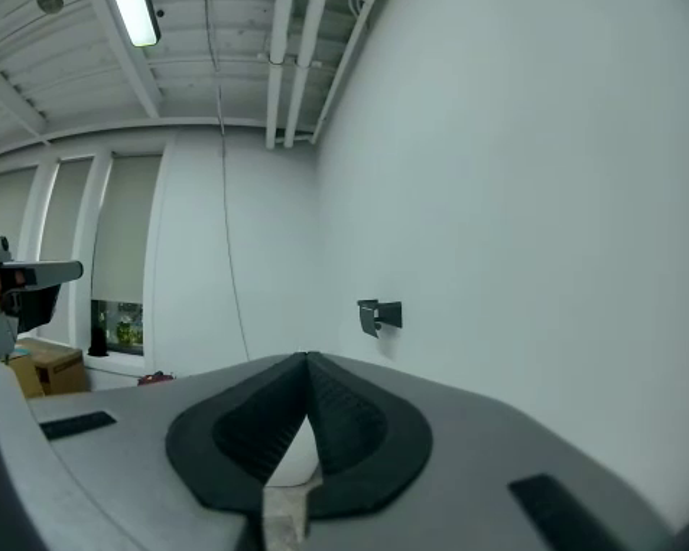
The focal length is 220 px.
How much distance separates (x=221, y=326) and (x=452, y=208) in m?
1.791

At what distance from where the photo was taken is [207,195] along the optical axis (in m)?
1.621

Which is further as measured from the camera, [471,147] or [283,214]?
[283,214]

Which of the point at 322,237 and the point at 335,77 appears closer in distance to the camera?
the point at 335,77

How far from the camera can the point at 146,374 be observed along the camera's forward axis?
1345mm

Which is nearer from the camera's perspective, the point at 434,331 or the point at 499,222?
the point at 499,222

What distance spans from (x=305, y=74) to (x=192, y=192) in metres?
1.392

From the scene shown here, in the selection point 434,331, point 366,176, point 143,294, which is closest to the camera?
point 434,331

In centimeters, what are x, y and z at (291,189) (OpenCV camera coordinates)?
(-48.6, -79.9, 187.6)

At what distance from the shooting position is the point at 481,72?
1.256 feet

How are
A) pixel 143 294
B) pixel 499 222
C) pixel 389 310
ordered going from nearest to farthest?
pixel 499 222 < pixel 389 310 < pixel 143 294

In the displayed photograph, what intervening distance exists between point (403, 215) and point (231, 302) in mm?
1514

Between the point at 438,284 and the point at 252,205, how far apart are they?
1687mm

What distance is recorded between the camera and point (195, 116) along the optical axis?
140.0 cm

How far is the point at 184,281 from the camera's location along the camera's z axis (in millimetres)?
1535

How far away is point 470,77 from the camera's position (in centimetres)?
41.7

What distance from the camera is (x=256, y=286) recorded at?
173.3 cm

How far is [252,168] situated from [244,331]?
1.497 metres

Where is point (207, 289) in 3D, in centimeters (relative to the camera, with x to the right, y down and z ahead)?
(-113.2, 14.2, 160.1)

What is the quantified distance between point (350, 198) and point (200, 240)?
1332 millimetres

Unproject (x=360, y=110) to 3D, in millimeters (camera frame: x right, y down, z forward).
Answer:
(121, -924, 1032)

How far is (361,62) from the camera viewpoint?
0.937 m

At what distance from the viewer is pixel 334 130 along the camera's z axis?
4.746 ft
